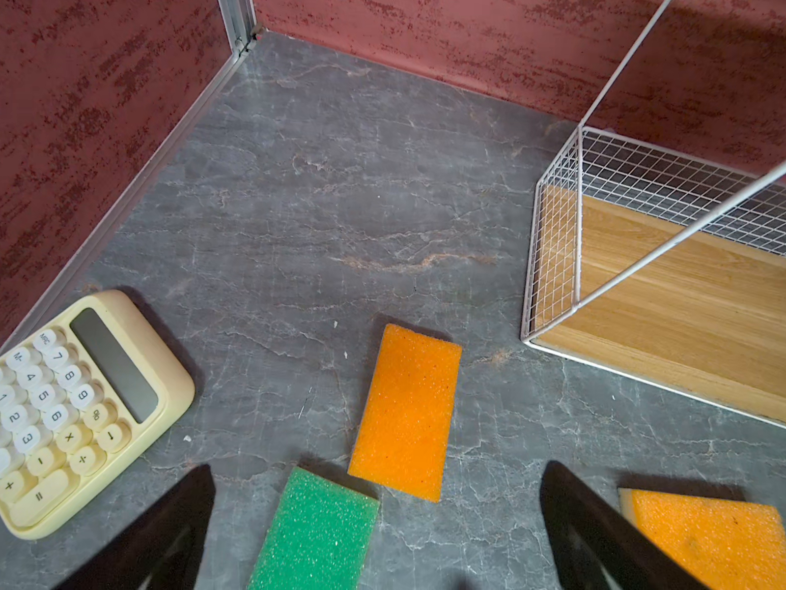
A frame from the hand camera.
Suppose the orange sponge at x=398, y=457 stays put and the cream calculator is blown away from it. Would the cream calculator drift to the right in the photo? No
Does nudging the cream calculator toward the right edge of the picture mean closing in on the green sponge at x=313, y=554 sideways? Yes
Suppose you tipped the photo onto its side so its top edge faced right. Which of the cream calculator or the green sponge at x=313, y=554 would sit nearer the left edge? The green sponge
